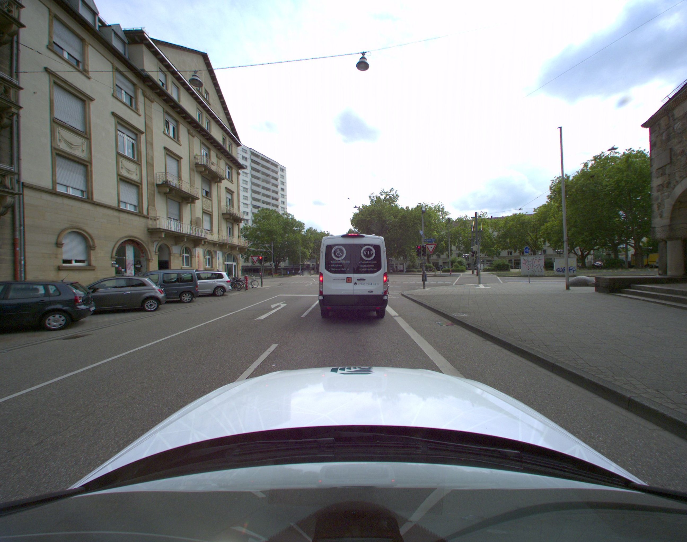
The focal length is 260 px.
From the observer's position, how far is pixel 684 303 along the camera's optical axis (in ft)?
22.4

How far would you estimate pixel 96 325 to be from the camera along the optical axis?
8.46 metres

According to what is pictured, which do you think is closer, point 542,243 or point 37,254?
point 37,254

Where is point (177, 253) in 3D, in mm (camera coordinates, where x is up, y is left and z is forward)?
(1366, 14431, 21658)

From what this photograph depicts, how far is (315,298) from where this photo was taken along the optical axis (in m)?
14.0

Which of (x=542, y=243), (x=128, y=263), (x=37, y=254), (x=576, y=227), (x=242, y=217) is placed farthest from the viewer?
(x=542, y=243)

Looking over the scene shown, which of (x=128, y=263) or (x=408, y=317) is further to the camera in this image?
(x=128, y=263)

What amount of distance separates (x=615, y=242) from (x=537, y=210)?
20.4m

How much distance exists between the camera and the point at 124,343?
605cm

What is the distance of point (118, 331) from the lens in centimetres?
758

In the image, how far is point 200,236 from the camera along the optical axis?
23970mm

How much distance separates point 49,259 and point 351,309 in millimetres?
15306

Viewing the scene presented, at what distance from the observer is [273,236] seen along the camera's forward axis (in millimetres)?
76073

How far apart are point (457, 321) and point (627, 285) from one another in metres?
8.03

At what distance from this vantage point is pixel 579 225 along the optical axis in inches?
1853

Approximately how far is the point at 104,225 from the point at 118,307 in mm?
8302

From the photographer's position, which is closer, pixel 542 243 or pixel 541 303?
pixel 541 303

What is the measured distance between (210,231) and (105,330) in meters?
21.8

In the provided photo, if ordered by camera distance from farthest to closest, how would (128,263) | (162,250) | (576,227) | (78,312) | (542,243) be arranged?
(542,243) → (576,227) → (162,250) → (128,263) → (78,312)

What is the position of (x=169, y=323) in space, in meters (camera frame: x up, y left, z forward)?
(-1.79, 6.02, 8.66)

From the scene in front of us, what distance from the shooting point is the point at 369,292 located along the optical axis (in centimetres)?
719

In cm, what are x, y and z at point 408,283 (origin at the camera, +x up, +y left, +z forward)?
(-131, -584, 2493)

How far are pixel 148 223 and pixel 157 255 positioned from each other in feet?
7.83
